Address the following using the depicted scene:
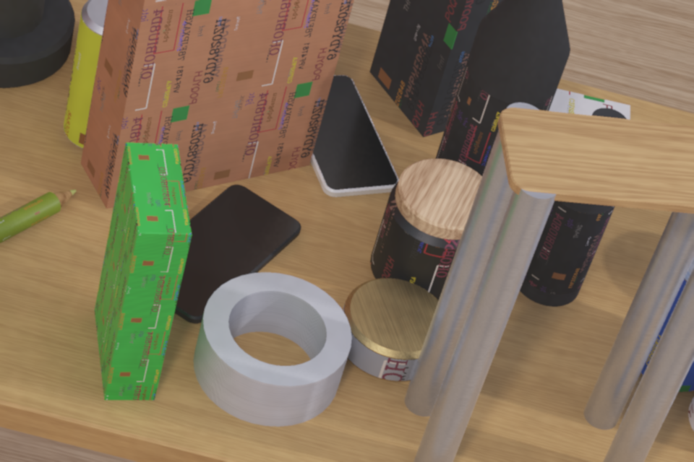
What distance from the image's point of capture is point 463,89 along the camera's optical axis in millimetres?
1758

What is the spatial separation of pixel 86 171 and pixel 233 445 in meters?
0.297

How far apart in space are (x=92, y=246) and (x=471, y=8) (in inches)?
14.67

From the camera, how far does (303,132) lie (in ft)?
5.949

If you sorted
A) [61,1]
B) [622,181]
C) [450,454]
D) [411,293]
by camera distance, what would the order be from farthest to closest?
[61,1]
[411,293]
[450,454]
[622,181]

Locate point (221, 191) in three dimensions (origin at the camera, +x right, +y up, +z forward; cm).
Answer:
(-10.4, 3.3, 180.7)

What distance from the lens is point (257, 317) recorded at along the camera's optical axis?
1.693m

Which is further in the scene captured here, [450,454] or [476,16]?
[476,16]

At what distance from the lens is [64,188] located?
177.2 centimetres

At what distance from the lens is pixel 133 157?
60.98 inches

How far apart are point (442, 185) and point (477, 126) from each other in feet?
0.212

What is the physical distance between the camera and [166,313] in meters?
1.565

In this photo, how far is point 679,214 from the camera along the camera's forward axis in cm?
154.8

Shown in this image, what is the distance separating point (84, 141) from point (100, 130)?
0.134ft

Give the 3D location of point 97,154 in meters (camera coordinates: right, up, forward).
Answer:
(-0.202, 0.062, 1.757)

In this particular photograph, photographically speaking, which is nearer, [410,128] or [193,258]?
[193,258]

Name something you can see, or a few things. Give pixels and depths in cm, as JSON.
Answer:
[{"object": "box", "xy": [142, 271], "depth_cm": 152.7}, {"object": "can", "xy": [388, 326], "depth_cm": 169.0}]

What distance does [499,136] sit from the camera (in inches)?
58.40
